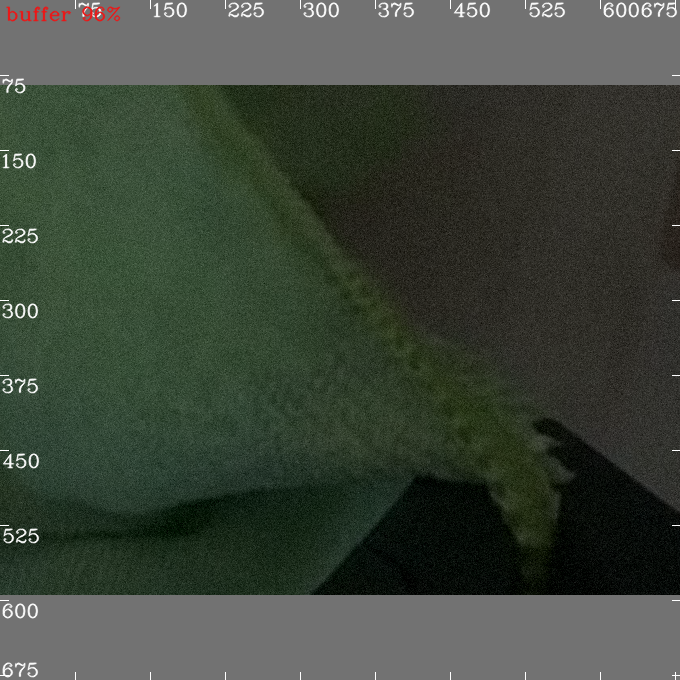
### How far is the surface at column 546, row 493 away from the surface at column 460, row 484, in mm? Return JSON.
{"value_mm": 7}

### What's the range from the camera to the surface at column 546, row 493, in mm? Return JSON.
{"value_mm": 86}

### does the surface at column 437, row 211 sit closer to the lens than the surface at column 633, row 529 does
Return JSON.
{"value": false}

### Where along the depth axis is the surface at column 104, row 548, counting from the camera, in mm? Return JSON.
{"value_mm": 216}

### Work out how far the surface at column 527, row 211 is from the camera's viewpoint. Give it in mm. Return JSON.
{"value_mm": 276}

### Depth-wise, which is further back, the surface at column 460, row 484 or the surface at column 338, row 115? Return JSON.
{"value": "surface at column 338, row 115"}

